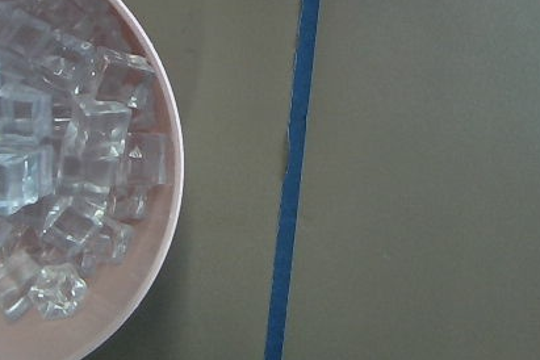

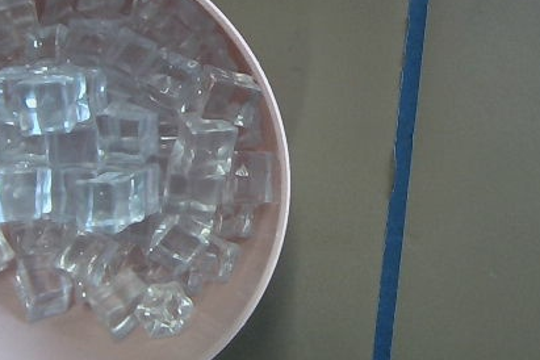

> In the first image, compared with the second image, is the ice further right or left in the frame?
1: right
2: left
2
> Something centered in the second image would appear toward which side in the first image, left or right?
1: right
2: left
2
